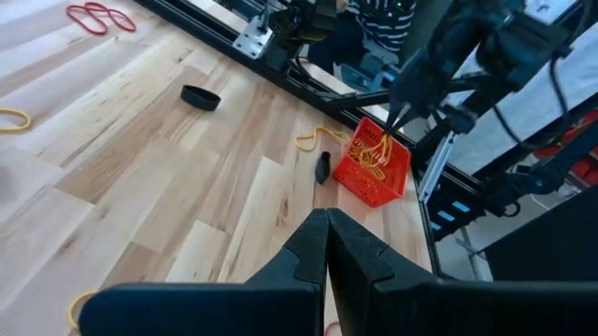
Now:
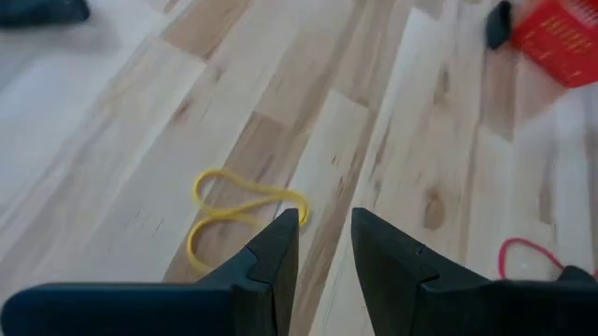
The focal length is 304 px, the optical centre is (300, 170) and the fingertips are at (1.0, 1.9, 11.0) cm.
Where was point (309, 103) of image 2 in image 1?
[178, 232]
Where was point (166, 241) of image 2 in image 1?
out of view
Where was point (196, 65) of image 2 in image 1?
[84, 208]
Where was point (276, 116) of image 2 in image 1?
[148, 244]
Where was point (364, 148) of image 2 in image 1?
[220, 264]
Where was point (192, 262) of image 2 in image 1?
out of view
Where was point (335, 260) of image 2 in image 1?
out of view
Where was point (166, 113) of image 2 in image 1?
[51, 249]
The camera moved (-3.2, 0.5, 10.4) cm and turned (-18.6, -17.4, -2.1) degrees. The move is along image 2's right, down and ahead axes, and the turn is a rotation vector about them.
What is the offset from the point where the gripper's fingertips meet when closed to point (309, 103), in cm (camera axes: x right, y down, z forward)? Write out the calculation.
Match in image 1: (178, 232)
Lens distortion: small
With the camera's turn undone = (178, 232) rotated by (18.6, 17.4, 2.1) degrees = (277, 128)
Shift in x = 277 - 309 = -32 px
Pixels from centre = 277 - 300 = -23 px
Depth = (focal length * move right - pixels from centre * move ahead) / shift = (304 * (-3.2) - (-23) * 10.4) / (-32) = (-972.8 - (-239.2)) / (-32) = -733.6 / (-32) = 22.9 cm
Right of the camera = (x - centre x) * depth / focal length = (309 - 300) * 22.9 / 304 = 0.7 cm
Down from the camera = (y - centre y) * depth / focal length = (103 - 170) * 22.9 / 304 = -5.0 cm
Offset = (right, down, depth) - fingertips = (0.7, -5.0, 22.9) - (1.0, 1.9, 11.0) = (-0.3, -6.9, 11.9) cm
Between the fingers? no
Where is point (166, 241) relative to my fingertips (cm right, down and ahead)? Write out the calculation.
Match in image 1: out of view, so can't triangulate
Depth by eye ~ 16.9 cm
Right of the camera = (x - centre x) * depth / focal length = (166 - 300) * 16.9 / 304 = -7.4 cm
Down from the camera = (y - centre y) * depth / focal length = (241 - 170) * 16.9 / 304 = 3.9 cm
Offset = (right, down, depth) - fingertips = (-7.4, 3.9, 16.9) - (1.0, 1.9, 11.0) = (-8.4, 2.0, 5.9) cm
Between the fingers? no
